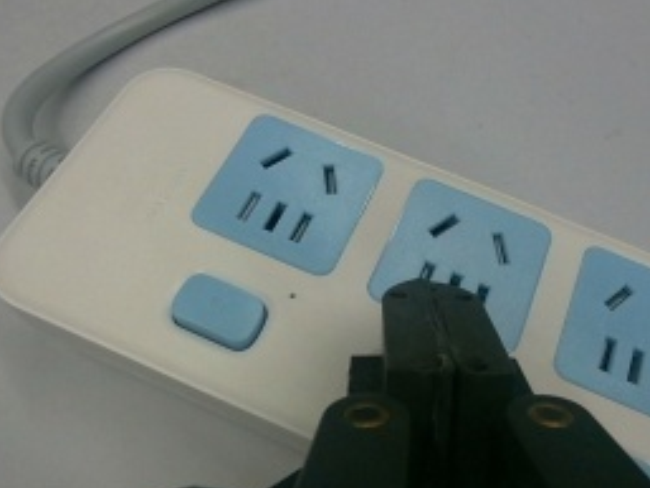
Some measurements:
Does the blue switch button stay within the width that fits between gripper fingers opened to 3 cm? Yes.
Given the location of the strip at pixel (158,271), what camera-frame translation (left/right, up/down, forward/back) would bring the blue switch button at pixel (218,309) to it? 1.4 cm left, 0.8 cm up, 0.4 cm forward.
